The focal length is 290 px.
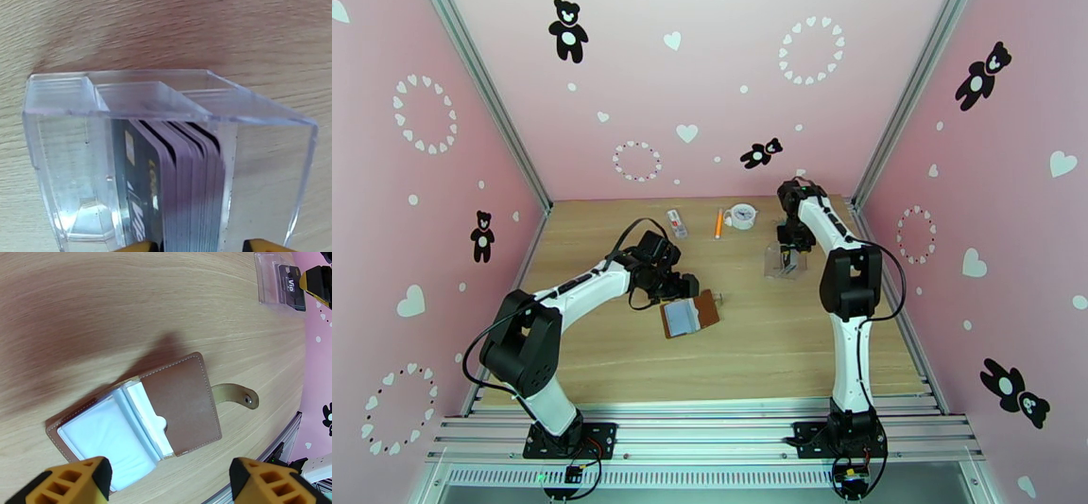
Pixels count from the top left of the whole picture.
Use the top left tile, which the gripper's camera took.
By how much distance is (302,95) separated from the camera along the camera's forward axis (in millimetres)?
146

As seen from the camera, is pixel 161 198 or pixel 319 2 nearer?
pixel 161 198

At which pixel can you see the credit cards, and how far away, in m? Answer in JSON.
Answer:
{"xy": [187, 196], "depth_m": 0.078}

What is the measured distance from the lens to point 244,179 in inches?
6.42

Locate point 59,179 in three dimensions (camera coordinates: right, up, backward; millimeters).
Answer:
(-62, -31, -155)

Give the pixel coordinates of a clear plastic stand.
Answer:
[64,169]

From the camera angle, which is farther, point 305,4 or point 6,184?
point 6,184

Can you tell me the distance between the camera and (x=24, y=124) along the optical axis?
0.13m

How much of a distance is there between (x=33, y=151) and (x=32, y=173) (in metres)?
0.02

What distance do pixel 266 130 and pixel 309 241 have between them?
0.11 metres

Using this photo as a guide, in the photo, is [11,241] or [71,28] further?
[11,241]

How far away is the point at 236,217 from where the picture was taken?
0.17m

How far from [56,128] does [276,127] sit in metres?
0.12

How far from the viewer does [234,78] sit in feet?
0.46

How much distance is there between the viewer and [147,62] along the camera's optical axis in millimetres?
135

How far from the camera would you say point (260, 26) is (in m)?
0.13

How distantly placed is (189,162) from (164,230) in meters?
0.02

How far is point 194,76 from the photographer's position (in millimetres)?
139

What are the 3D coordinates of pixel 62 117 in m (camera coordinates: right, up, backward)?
(-0.053, 0.004, -0.141)
